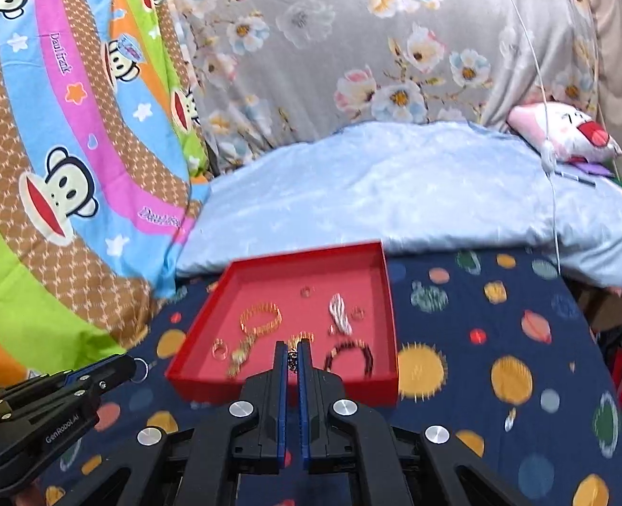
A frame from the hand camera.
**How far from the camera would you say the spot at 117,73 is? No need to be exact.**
The camera is 66 cm from the spot at 117,73.

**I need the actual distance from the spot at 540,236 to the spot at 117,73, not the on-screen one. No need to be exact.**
Somewhere around 115 cm.

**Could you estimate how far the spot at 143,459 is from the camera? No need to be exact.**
It's roughly 5 cm from the lens.

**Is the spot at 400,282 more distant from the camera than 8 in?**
Yep

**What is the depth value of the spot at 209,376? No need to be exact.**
About 32 cm.

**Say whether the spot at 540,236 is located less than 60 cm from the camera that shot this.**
Yep

